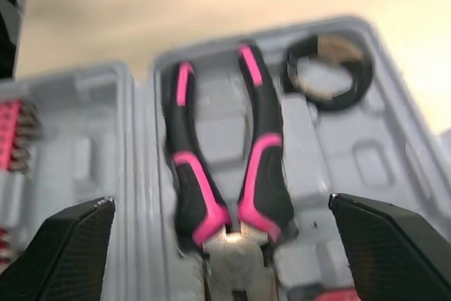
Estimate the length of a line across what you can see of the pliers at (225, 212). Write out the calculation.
True span ≈ 4.9 cm
Edge pixels: (175, 219), (291, 205)
Span in pixels = sqrt((291 - 175)^2 + (219 - 205)^2) = 117 px
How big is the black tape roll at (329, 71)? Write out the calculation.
True span ≈ 4.6 cm
Edge pixels: (286, 50), (366, 90)
Span in pixels = sqrt((366 - 286)^2 + (90 - 50)^2) = 89 px
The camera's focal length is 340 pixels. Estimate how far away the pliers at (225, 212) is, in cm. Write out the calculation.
Depth = focal length * true span / span in pixels = 340 * 4.9 / 117 = 14.2 cm
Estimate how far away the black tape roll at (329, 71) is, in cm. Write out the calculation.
Depth = focal length * true span / span in pixels = 340 * 4.6 / 89 = 17.6 cm
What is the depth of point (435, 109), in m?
0.169
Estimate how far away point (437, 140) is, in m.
0.136
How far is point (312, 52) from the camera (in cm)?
17.7
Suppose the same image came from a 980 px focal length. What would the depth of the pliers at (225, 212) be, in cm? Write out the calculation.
Depth = focal length * true span / span in pixels = 980 * 4.9 / 117 = 41.0 cm
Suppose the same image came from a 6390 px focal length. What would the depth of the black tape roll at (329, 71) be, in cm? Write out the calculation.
Depth = focal length * true span / span in pixels = 6390 * 4.6 / 89 = 330.3 cm
